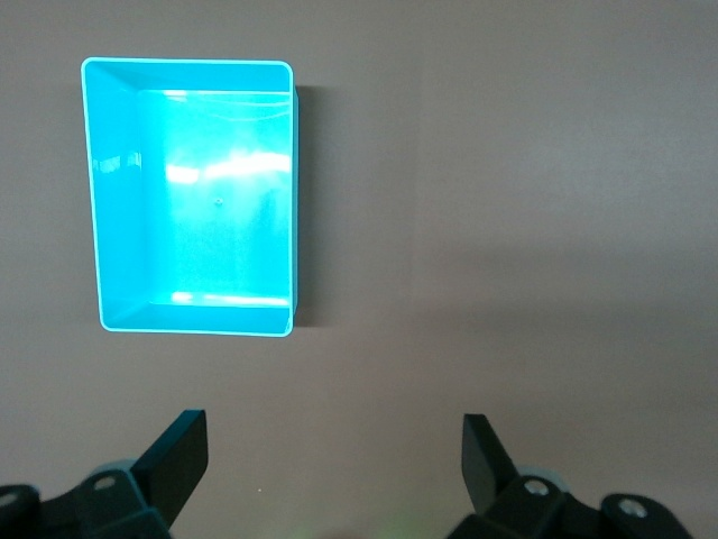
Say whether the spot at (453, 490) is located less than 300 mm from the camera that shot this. Nope
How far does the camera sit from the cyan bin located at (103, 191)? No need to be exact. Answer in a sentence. The depth of the cyan bin located at (103, 191) is 512 mm.
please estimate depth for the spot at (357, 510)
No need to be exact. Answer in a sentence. Measured from the camera, the spot at (357, 510) is 678 mm away.
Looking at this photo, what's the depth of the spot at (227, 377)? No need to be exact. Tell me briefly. The camera depth at the spot at (227, 377) is 644 mm.
